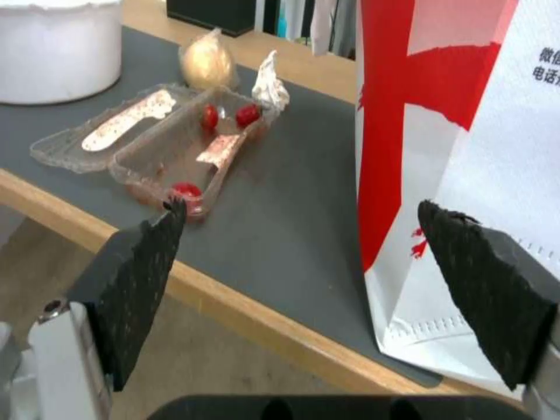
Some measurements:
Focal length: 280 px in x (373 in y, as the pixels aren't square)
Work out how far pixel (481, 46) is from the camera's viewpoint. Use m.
Looking through the camera, pixel (481, 46) is about 0.139 m away.

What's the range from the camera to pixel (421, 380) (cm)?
Along the camera's viewing axis, pixel (421, 380) is 20.3 cm out.

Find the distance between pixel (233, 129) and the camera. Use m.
The z-distance from the camera to pixel (233, 129) is 0.382 m.

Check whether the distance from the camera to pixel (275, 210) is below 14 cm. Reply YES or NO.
NO

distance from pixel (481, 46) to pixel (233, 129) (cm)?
Pixel (481, 46) and pixel (233, 129) are 29.3 cm apart.

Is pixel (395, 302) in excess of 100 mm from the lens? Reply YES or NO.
YES

